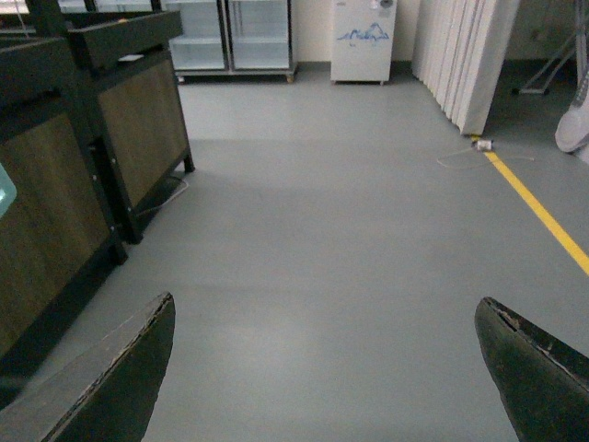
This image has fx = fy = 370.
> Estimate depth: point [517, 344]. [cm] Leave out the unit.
8.2
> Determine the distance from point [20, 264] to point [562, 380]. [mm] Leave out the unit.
1055
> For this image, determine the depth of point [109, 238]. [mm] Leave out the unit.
1203
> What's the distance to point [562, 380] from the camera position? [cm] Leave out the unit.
7.1
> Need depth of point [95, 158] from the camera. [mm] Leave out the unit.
1148
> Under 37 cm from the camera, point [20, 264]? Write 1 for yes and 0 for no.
0
